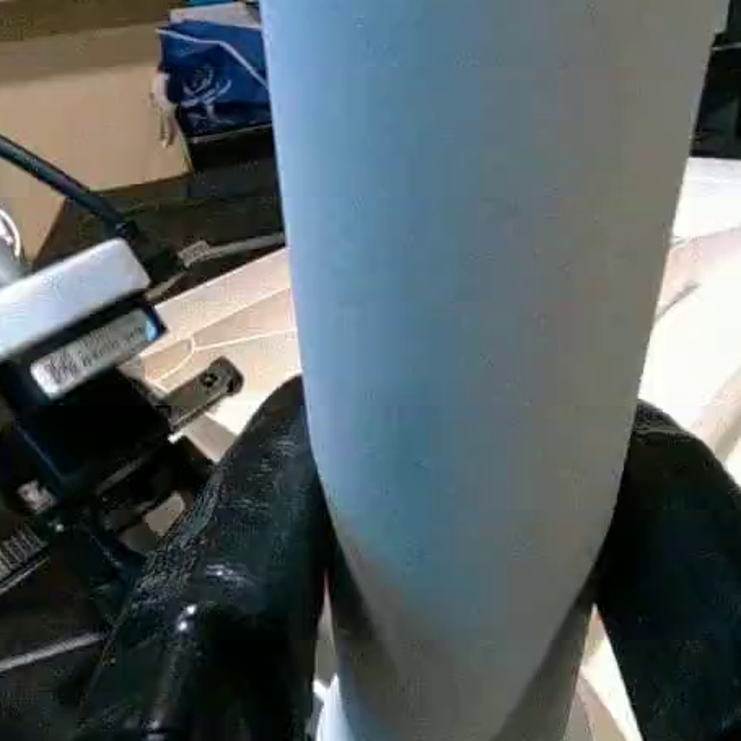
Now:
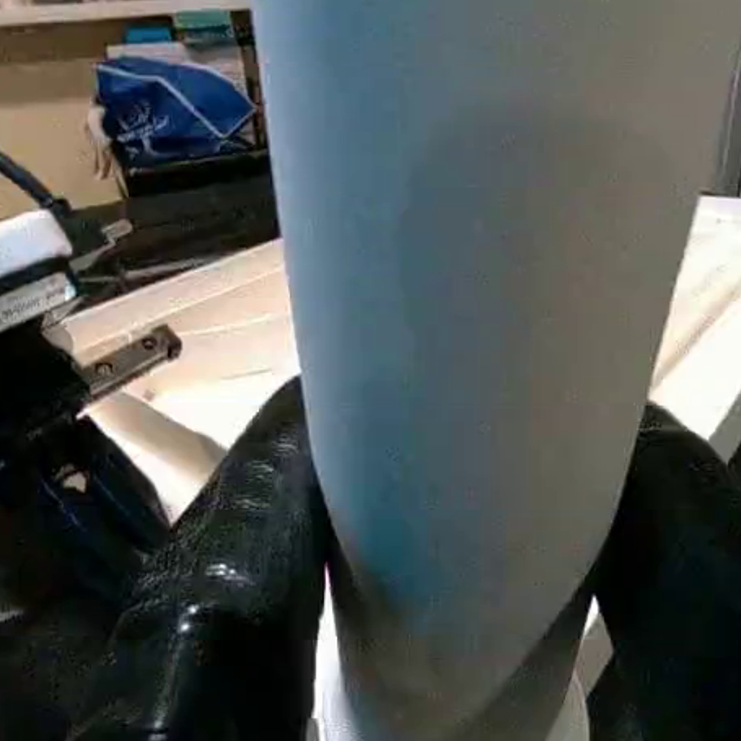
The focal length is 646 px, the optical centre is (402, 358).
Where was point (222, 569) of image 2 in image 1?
on the gripper
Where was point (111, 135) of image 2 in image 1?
[175, 102]
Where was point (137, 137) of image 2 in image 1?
[201, 103]
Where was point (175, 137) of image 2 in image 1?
[237, 102]
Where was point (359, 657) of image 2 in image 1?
on the gripper
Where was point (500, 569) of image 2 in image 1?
moved
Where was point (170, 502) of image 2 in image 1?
hidden
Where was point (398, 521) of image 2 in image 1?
moved
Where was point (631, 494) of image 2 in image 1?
on the gripper
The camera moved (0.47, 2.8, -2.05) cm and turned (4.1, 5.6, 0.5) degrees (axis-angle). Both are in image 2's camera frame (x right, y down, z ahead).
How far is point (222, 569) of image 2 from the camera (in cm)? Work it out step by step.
Match in image 1: it moves with the camera, so can't triangulate
Depth by eye ≈ 6.5 cm
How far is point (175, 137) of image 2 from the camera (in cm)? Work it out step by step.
Match in image 1: (237, 102)
Lens distortion: small
Without the rotation = (237, 102) rotated by (-4.1, -5.6, -0.5) degrees = (171, 149)
Shift in y = 149 − 137 = 12 px
Pixels from centre = 149 − 358 = -209 px
Depth = (focal length × move down − pixels from centre × move ahead) / shift = (646 × 2.8 − (-209) × (-2.05)) / 12 = (1808.8 − 428.45) / 12 = 1380.35 / 12 = 115.0 cm
